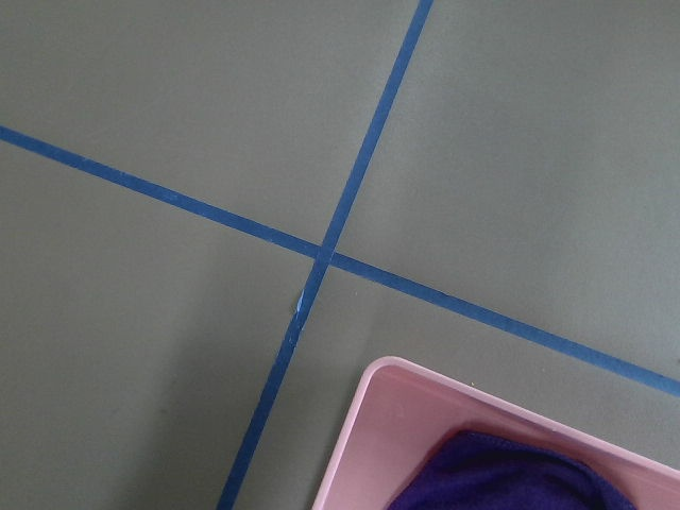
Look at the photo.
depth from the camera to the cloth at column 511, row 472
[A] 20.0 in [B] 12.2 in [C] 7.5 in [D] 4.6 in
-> B
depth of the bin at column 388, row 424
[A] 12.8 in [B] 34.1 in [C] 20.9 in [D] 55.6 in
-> A
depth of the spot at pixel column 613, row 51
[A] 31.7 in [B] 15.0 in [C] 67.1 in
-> B
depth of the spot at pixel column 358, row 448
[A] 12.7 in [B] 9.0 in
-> A
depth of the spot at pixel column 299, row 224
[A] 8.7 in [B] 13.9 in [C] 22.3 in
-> B
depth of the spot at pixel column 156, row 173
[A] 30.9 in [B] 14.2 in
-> B
